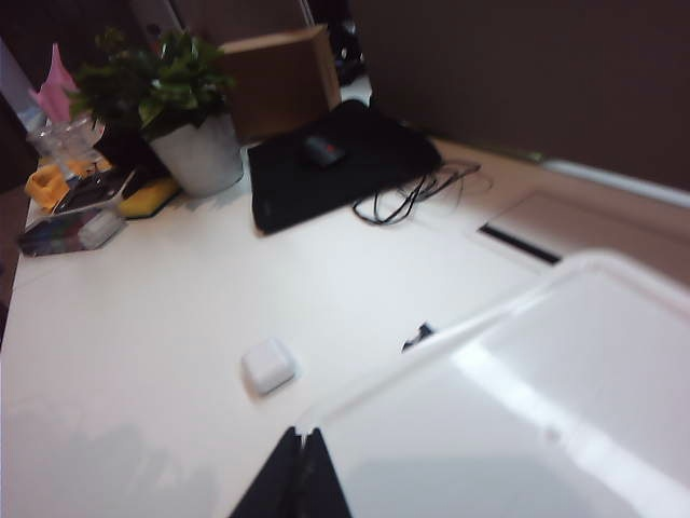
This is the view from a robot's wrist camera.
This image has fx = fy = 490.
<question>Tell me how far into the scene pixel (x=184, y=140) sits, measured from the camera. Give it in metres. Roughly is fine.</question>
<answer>0.81 metres.</answer>
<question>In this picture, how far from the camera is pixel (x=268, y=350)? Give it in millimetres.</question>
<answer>I'd estimate 461 millimetres.</answer>
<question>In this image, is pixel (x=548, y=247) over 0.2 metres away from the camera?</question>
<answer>Yes.</answer>
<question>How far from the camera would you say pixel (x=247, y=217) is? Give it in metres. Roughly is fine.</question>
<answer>Approximately 0.77 metres.</answer>
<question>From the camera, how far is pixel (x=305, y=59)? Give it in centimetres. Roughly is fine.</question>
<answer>It's 94 centimetres away.</answer>
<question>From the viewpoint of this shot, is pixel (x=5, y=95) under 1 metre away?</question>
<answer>No.</answer>
